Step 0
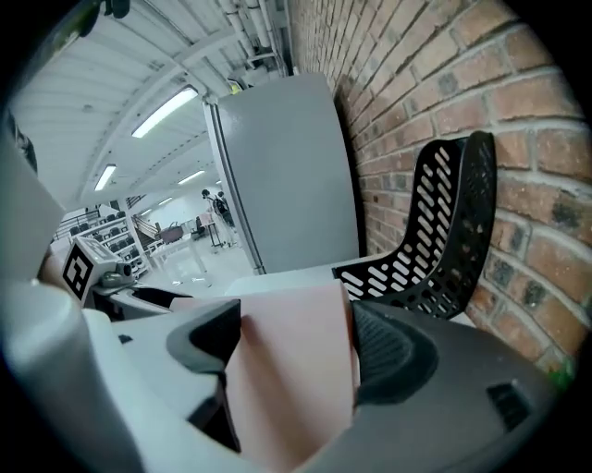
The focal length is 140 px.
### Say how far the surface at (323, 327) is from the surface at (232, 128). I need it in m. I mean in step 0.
Approx. 0.702 m.

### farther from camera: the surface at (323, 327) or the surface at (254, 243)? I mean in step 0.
The surface at (254, 243).

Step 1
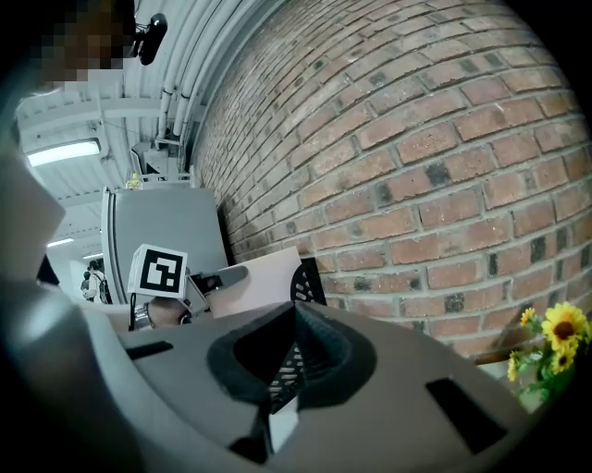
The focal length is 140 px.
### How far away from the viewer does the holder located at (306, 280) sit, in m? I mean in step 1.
Approx. 0.328 m.

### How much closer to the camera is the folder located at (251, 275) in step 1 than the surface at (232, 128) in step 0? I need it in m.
0.210 m.

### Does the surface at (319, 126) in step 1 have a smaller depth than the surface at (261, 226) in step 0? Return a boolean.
True

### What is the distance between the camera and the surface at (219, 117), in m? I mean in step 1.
Approx. 0.710 m.

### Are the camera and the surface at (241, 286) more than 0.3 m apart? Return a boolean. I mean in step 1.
False

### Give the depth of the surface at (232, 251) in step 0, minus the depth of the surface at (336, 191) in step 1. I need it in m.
3.111 m.

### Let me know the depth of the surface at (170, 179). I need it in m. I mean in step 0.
Approx. 3.531 m.

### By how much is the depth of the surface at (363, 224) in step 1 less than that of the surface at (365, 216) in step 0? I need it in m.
0.367 m.

